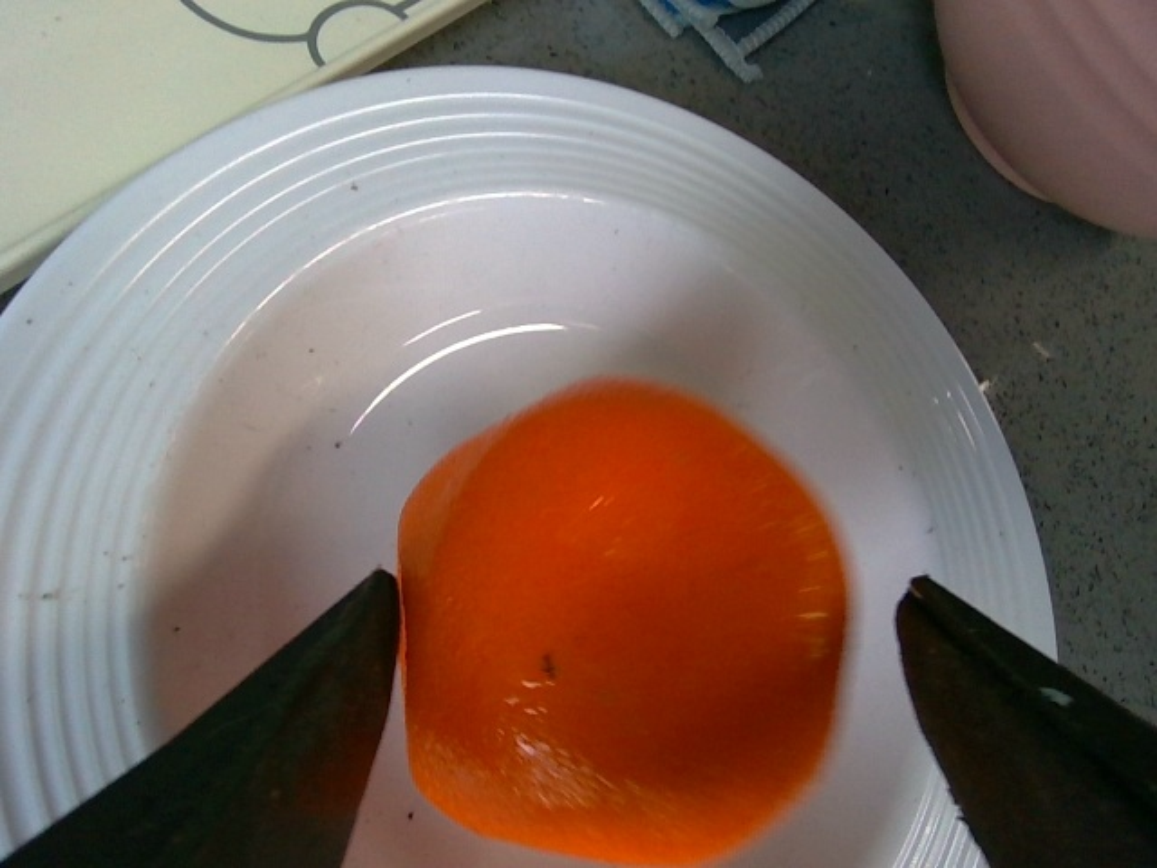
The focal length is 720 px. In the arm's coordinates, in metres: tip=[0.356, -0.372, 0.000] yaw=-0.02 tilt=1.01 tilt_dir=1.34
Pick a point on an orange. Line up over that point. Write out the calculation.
Orange: at (620, 574)
Spot straight below the gripper: (640, 596)
Offset right in the image: about -0.008 m
Offset up in the image: about -0.001 m
Image right, in the arm's axes = (cos(yaw), sin(yaw)) = (cos(-0.02), sin(-0.02)) = (1.000, -0.020)
Image up, in the arm's axes = (-sin(yaw), cos(yaw)) = (0.020, 1.000)
Move = offset right * image right + offset up * image up = -0.008 * (1.000, -0.020) + (-0.001) * (0.020, 1.000) = (-0.008, -0.001) m
New position = tip + move = (0.356, -0.372) + (-0.008, -0.001) = (0.348, -0.373) m
Length of the move = sqrt((-0.008)^2 + (-0.001)^2) = 0.008 m
Lined up already (within 0.02 m)? 0.008 < 0.02, so yes
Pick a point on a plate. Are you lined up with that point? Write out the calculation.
Plate: at (367, 270)
Spot straight below the gripper: (640, 596)
Offset right in the image: about -0.043 m
Offset up in the image: about 0.066 m
Image right, in the arm's axes = (cos(yaw), sin(yaw)) = (cos(-0.02), sin(-0.02)) = (1.000, -0.020)
Image up, in the arm's axes = (-sin(yaw), cos(yaw)) = (0.020, 1.000)
Move = offset right * image right + offset up * image up = -0.043 * (1.000, -0.020) + 0.066 * (0.020, 1.000) = (-0.042, 0.067) m
New position = tip + move = (0.356, -0.372) + (-0.042, 0.067) = (0.314, -0.305) m
Length of the move = sqrt((-0.042)^2 + 0.067^2) = 0.079 m
Lined up (within 0.02 m)? 0.079 >= 0.02, so no
